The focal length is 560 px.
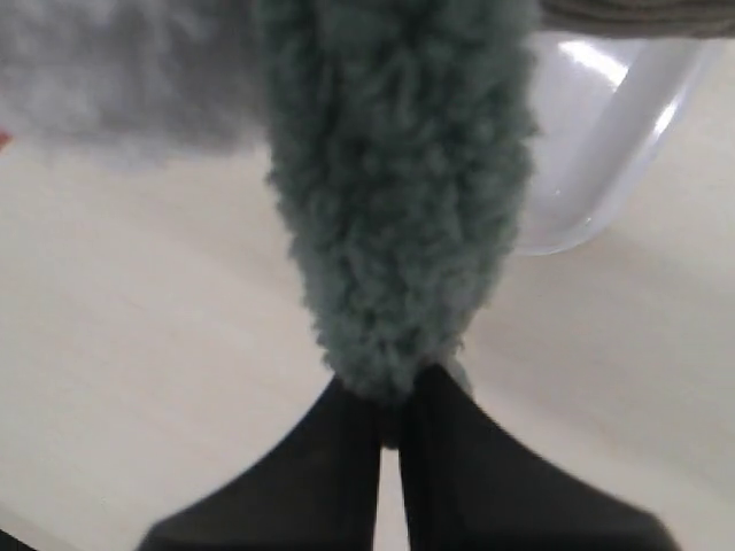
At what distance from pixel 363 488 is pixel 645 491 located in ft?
0.704

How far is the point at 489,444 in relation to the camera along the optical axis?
7.6 centimetres

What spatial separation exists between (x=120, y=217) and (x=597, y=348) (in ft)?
0.684

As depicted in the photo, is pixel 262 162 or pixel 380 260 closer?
pixel 380 260

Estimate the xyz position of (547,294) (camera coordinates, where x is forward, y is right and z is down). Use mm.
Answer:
(217, 69, 16)

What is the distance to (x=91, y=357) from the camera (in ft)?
0.920

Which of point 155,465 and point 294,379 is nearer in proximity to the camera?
point 294,379

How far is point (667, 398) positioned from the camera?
218 mm

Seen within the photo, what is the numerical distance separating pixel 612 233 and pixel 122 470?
0.863ft

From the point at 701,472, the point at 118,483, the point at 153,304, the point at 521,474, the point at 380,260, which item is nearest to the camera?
the point at 521,474

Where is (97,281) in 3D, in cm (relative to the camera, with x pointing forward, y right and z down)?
(26.7, -12.6, 1.4)

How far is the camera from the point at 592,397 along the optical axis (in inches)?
8.86

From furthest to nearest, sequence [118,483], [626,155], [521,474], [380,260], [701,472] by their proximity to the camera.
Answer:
1. [118,483]
2. [701,472]
3. [626,155]
4. [380,260]
5. [521,474]

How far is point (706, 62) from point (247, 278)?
187mm

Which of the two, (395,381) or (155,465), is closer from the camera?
(395,381)

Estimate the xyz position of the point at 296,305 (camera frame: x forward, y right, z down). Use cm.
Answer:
(24.4, -3.0, 2.3)

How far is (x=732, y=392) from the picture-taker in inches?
8.33

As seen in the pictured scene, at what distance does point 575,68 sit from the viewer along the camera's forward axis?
192 millimetres

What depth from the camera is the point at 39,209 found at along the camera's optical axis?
263 mm

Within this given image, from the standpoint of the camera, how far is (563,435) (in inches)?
9.17

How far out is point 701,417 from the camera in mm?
217

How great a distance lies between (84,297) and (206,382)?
0.232 ft
